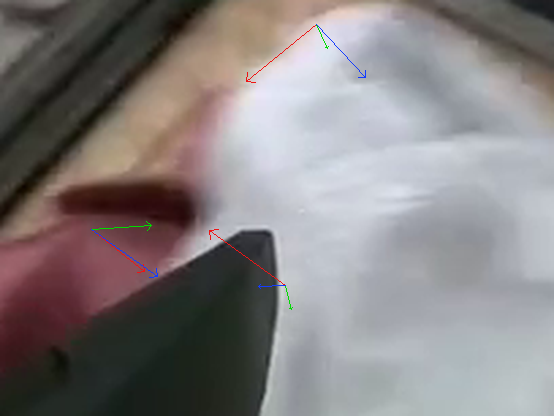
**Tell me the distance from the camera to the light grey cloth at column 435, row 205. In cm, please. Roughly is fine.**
16

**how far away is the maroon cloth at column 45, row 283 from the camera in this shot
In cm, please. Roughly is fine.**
20

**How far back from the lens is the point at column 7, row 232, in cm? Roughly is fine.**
33

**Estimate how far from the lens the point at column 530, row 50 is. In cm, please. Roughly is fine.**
33

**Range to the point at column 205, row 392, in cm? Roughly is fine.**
9

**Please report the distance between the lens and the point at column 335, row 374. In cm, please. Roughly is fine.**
16

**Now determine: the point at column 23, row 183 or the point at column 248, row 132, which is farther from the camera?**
point at column 23, row 183

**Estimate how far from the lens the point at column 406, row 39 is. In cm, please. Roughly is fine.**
19

